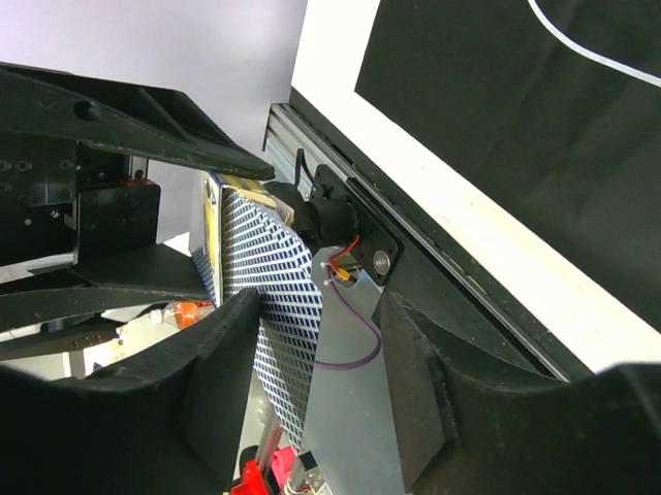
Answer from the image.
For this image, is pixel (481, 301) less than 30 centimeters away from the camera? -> no
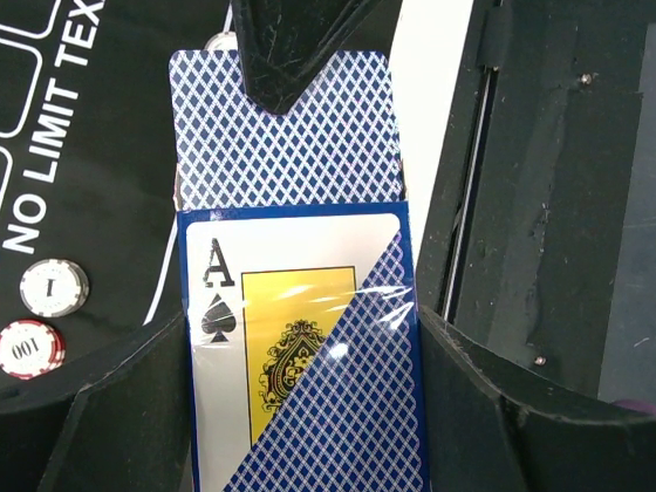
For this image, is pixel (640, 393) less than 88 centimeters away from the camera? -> yes
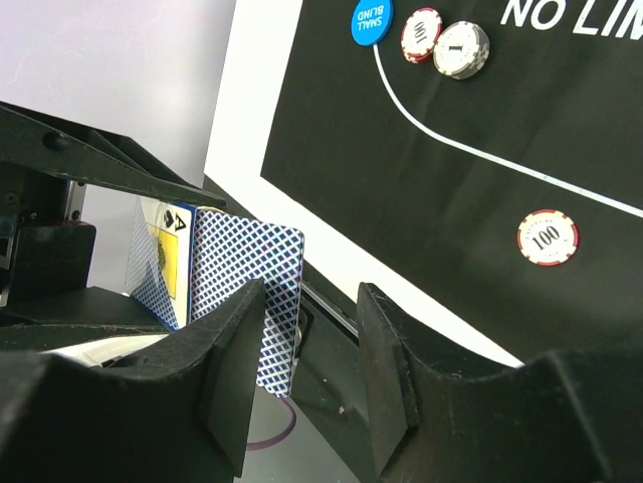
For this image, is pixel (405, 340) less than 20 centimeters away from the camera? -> yes
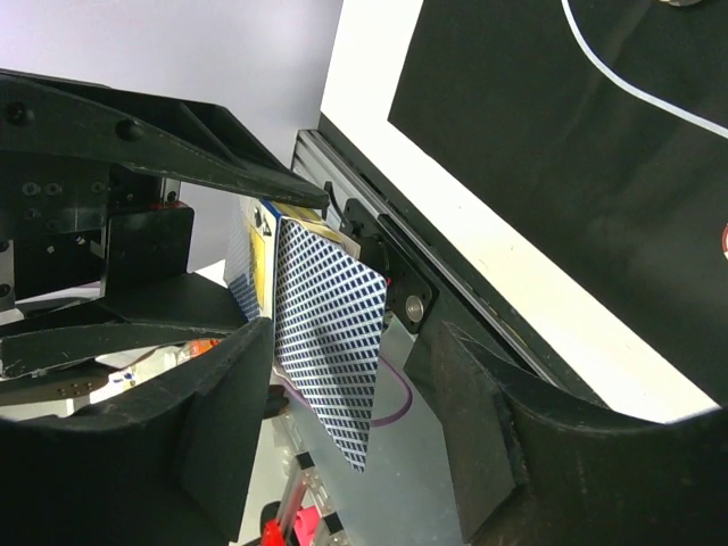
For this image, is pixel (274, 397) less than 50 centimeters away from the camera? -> no
